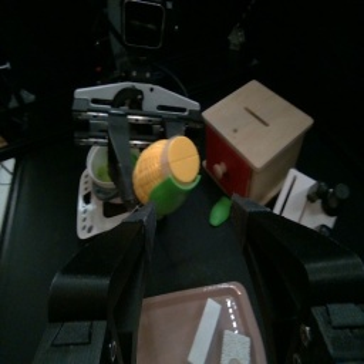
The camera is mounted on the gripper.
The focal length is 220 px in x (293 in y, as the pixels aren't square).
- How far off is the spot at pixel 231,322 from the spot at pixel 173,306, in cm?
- About 9.4 centimeters, straight-line.
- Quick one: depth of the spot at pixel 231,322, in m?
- 0.337 meters.
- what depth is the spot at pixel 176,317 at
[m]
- Close to 0.354 meters.
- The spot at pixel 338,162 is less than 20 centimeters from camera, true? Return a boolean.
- false
